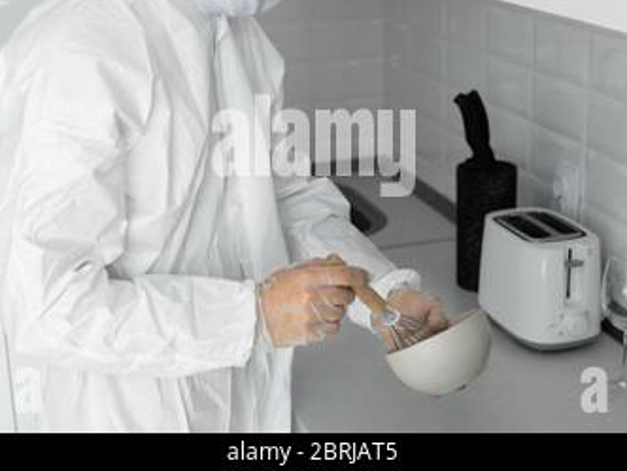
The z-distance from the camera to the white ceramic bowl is 7 feet.
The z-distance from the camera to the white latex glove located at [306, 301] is 7 feet.
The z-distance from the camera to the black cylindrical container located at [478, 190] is 9 feet.
